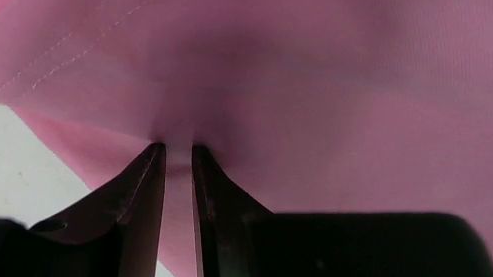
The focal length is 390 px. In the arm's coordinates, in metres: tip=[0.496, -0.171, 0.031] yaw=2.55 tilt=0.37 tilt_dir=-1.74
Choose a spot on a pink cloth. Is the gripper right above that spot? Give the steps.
Pink cloth: at (307, 19)
Spot straight below the gripper: (178, 151)
Gap right in the image ≈ 0.040 m
Gap up in the image ≈ 0.056 m
Image right, in the arm's axes = (cos(yaw), sin(yaw)) = (cos(2.55), sin(2.55)) = (-0.830, 0.558)
Image up, in the arm's axes = (-sin(yaw), cos(yaw)) = (-0.558, -0.830)
Move = gap right × image right + gap up × image up = 0.040 × (-0.830, 0.558) + 0.056 × (-0.558, -0.830) = (-0.064, -0.024) m
New position = tip + move = (0.496, -0.171) + (-0.064, -0.024) = (0.432, -0.195) m
Distance to move = √((-0.064)² + (-0.024)²) = 0.068 m
Lined up (within 0.02 m)? 0.068 ≥ 0.02, so no
